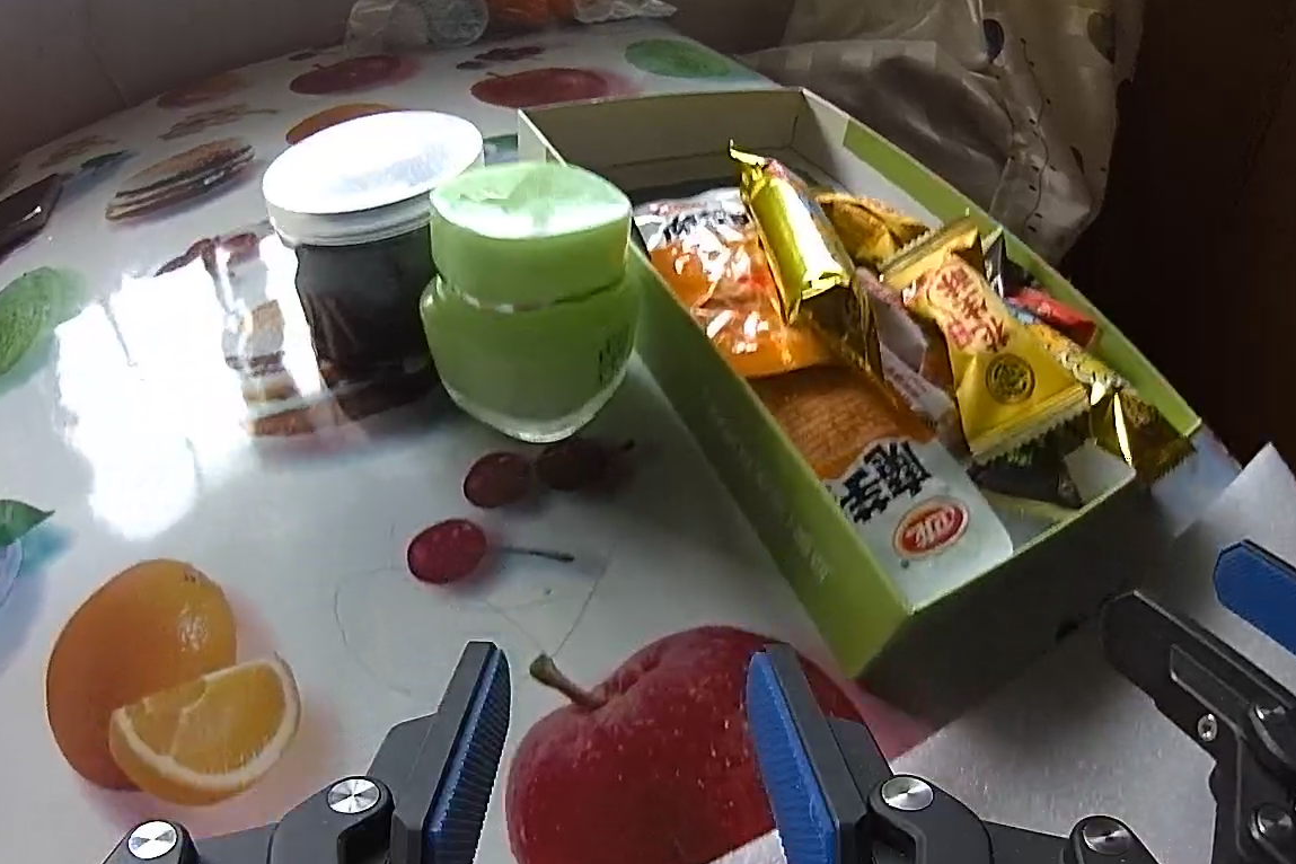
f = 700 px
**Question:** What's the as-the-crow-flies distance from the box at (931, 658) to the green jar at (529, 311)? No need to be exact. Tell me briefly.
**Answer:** Roughly 130 millimetres in a straight line.

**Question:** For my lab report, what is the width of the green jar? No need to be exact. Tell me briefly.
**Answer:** My estimate is 57 millimetres.

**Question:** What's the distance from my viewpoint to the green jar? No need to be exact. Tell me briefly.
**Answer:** About 159 millimetres.

